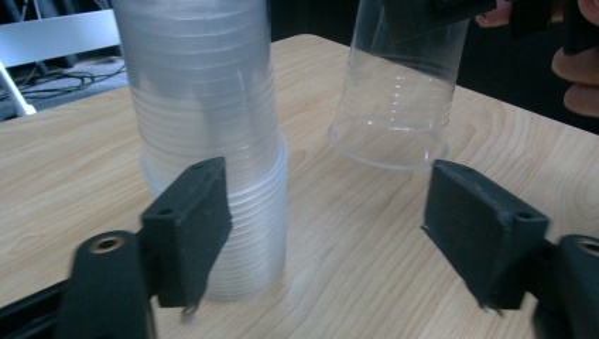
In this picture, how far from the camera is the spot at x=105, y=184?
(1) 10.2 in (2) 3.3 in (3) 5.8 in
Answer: (1) 10.2 in
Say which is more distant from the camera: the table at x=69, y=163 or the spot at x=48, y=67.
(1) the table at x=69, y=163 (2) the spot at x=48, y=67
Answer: (2) the spot at x=48, y=67
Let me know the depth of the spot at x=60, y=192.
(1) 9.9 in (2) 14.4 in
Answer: (1) 9.9 in
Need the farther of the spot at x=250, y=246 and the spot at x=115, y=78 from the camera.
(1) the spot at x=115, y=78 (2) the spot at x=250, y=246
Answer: (1) the spot at x=115, y=78
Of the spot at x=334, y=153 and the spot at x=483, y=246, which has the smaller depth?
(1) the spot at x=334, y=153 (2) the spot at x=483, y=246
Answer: (2) the spot at x=483, y=246
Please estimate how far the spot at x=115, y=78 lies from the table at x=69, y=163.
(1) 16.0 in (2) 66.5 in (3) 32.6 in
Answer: (2) 66.5 in
